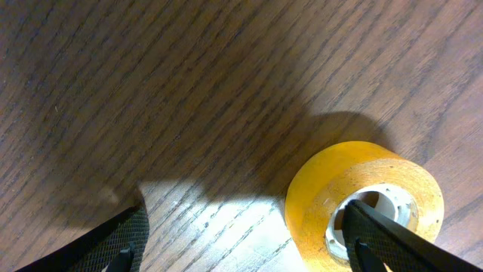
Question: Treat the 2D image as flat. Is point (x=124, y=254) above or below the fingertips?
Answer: Point (x=124, y=254) appears below the fingertips in the 2D image.

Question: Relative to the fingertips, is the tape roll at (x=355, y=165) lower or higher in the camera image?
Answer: The tape roll at (x=355, y=165) is higher in the camera image.

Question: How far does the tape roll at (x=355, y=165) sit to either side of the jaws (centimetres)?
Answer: 3.8 centimetres right or so.

